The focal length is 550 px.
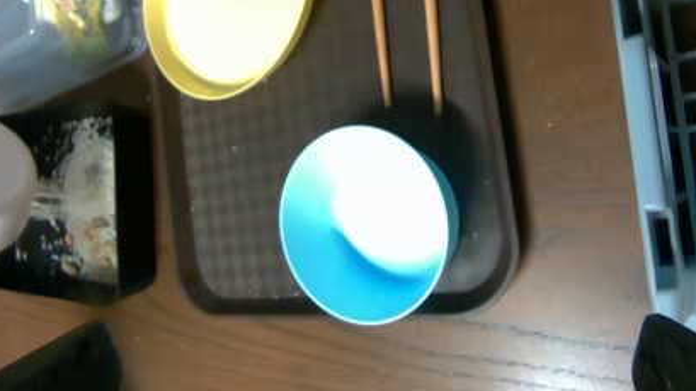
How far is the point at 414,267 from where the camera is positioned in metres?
0.363

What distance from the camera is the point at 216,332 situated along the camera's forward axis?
478 millimetres

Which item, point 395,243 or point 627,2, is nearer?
point 627,2

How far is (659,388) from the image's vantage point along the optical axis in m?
0.089

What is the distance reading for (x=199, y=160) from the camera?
0.475 m

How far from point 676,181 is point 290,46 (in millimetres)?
266

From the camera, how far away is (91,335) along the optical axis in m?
0.092

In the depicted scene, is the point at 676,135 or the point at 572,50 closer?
the point at 676,135

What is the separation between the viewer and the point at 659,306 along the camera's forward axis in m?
0.200

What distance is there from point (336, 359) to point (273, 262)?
0.287 ft

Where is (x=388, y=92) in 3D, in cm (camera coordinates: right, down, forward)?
(2.7, -6.9, 36.6)

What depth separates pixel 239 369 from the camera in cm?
46.6

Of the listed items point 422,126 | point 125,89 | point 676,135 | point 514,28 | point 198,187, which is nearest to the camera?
point 676,135

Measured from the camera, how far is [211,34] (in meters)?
0.456

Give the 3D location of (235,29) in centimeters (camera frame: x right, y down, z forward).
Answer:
(-9.0, -13.4, 44.1)

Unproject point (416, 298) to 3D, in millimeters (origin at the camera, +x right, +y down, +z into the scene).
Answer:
(40, 60, 326)

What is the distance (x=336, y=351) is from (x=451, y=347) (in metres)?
0.092

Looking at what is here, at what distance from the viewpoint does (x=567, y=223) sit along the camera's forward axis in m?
0.312

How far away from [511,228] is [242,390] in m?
0.273

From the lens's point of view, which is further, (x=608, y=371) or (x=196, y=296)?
(x=196, y=296)

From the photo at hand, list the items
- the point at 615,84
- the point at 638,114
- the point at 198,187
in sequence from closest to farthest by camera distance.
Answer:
the point at 638,114
the point at 615,84
the point at 198,187

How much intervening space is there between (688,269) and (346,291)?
20.1 centimetres

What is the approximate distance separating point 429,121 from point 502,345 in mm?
146
